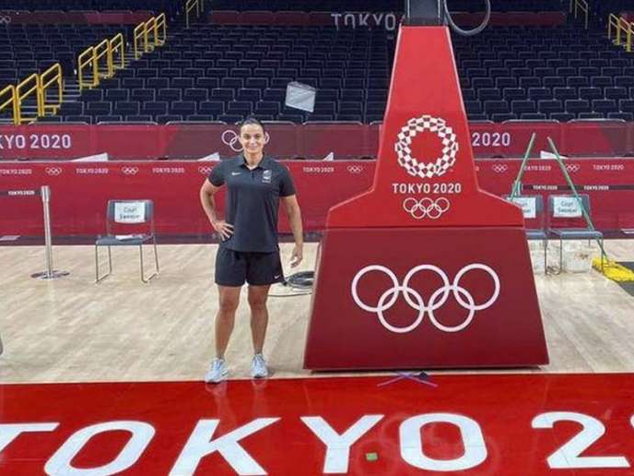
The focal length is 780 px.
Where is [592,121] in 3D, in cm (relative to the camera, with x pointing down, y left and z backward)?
(-224, -528, -1488)

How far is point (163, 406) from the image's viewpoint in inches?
209

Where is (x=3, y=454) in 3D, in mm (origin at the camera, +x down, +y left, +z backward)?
(1270, 1844, -4600)

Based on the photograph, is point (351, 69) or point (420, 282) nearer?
point (420, 282)

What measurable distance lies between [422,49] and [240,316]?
322 cm

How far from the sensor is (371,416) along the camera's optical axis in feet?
16.6

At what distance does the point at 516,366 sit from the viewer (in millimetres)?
5920

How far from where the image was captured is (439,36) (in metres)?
5.77

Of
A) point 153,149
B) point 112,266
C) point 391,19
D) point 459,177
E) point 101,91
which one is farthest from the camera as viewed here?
point 391,19

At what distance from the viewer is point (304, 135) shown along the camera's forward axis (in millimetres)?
14699

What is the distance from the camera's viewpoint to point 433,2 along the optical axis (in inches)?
233

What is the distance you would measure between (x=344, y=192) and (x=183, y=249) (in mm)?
2633

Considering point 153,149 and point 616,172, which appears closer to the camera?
point 616,172

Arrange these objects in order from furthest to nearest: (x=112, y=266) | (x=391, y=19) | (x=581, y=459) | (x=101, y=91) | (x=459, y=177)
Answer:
1. (x=391, y=19)
2. (x=101, y=91)
3. (x=112, y=266)
4. (x=459, y=177)
5. (x=581, y=459)

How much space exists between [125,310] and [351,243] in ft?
10.5

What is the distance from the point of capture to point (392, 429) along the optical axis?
4.87m

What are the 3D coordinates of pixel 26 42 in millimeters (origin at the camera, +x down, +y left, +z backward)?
(-5755, 8583, -23103)

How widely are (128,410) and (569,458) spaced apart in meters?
2.82

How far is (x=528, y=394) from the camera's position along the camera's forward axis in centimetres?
540

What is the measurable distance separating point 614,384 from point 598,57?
59.4 ft

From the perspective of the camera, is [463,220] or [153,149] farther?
[153,149]

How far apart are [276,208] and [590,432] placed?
2.52 m

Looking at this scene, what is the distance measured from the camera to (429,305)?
578 cm
